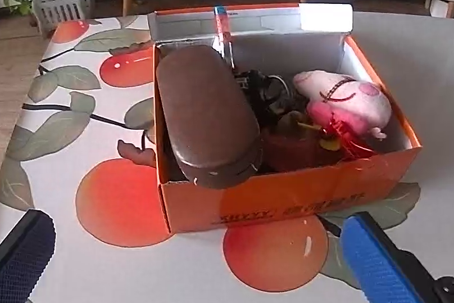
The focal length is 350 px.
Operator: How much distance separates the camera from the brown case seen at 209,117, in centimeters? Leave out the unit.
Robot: 24.2
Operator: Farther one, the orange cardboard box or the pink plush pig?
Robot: orange cardboard box
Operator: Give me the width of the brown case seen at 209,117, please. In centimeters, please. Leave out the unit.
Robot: 6.2
